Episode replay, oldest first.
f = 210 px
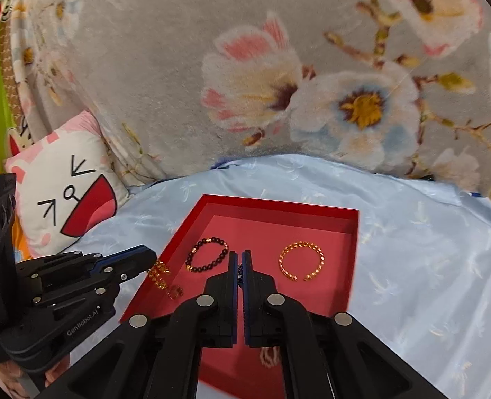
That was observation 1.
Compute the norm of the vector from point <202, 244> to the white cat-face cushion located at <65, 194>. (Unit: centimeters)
39

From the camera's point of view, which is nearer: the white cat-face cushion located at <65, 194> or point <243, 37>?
point <243, 37>

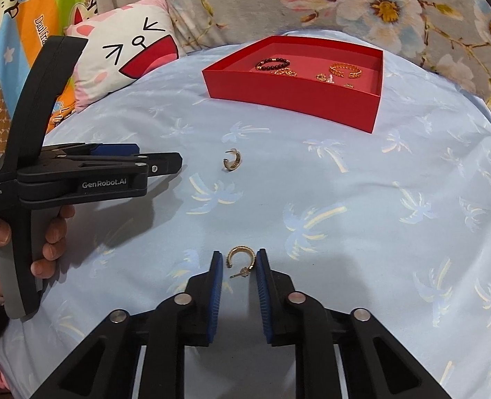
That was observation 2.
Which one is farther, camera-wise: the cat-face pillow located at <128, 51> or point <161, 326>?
cat-face pillow located at <128, 51>

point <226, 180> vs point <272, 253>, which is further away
point <226, 180>

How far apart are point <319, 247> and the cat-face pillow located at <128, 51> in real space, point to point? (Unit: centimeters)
65

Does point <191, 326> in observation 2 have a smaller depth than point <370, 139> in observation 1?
yes

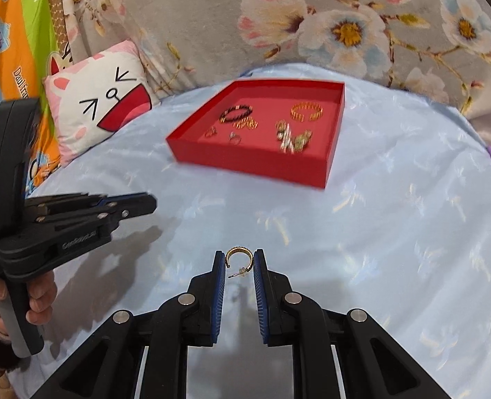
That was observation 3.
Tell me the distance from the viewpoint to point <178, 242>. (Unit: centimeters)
22

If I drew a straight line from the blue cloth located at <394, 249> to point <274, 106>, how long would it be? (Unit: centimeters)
34

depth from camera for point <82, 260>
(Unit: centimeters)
22

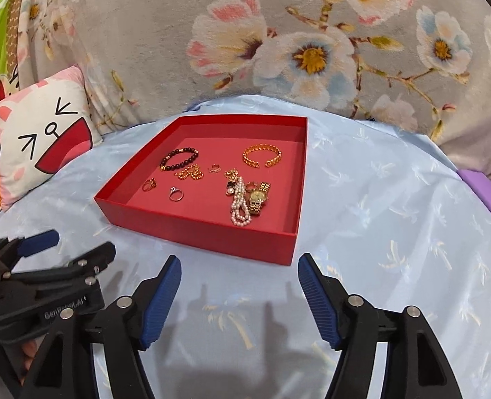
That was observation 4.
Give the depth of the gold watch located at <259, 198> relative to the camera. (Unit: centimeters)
25

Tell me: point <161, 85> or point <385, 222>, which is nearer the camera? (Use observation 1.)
point <385, 222>

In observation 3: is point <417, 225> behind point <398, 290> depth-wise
yes

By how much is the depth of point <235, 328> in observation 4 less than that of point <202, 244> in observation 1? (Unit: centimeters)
18

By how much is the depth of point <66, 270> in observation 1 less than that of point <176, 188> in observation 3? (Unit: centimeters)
17

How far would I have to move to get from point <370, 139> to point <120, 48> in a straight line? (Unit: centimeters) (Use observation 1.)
47

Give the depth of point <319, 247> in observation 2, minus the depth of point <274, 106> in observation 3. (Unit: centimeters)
-27

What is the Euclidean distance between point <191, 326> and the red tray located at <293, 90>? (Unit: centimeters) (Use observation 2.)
25

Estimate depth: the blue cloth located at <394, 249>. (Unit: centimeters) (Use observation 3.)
17

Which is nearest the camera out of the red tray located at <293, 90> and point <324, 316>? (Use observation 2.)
point <324, 316>

